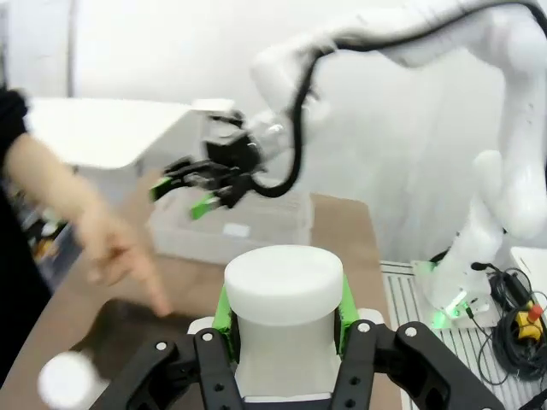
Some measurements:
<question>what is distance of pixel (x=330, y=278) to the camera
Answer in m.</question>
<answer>~0.106 m.</answer>
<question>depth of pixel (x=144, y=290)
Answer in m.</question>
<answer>~0.486 m.</answer>
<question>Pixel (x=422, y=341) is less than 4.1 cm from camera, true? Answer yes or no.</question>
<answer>No.</answer>
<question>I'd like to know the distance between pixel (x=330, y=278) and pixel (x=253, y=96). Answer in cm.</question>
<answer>~136.6 cm.</answer>
